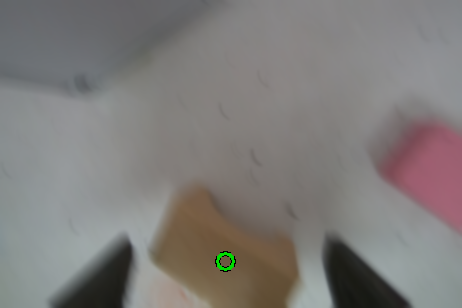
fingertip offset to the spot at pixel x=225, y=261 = 0.1 cm to the left, then 0.4 cm down, then 0.1 cm back
